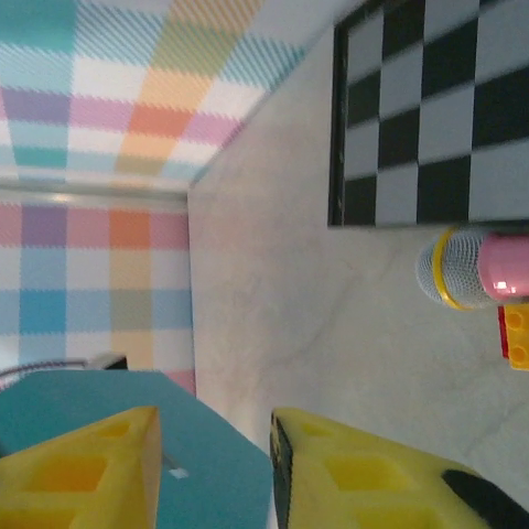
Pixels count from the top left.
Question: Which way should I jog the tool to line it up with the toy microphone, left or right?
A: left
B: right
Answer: B

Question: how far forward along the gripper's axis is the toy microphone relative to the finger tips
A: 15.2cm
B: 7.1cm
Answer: A

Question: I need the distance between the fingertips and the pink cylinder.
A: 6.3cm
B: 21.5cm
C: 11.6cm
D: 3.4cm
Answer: B

